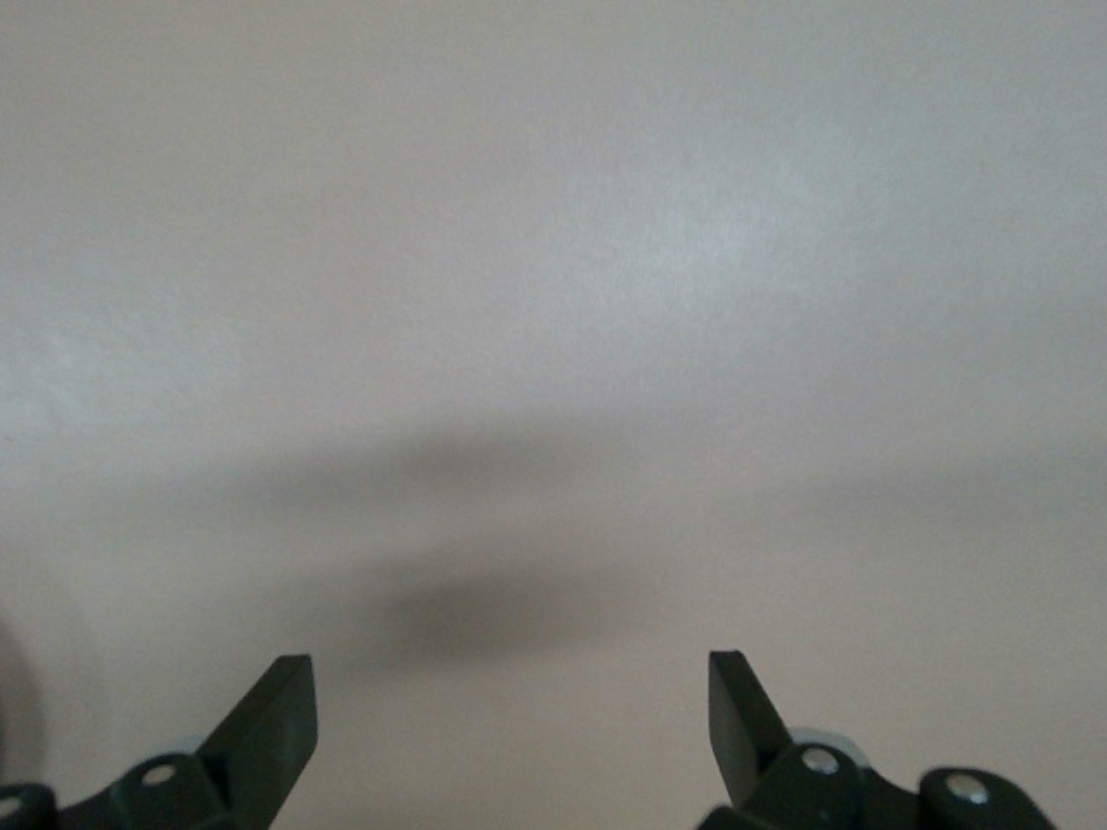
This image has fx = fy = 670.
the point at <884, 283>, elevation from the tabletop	0.0 in
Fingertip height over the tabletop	6.5 in
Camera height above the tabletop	12.6 in
